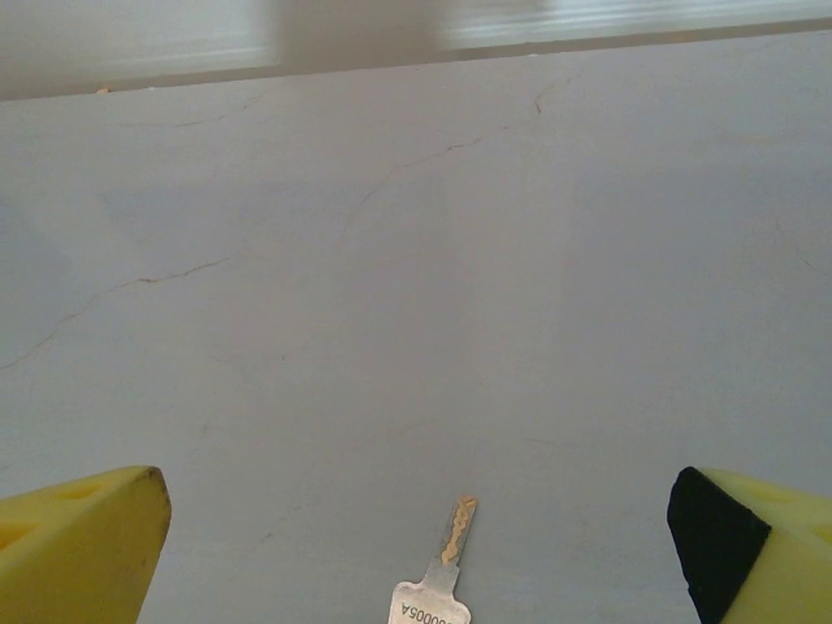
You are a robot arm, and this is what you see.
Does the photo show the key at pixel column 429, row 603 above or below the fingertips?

Below.

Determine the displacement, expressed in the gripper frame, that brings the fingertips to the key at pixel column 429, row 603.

0.003m to the right, 0.074m down, 0.027m forward.

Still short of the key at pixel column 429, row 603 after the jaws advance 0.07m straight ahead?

Nope.

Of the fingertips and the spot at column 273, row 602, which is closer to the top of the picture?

The fingertips.

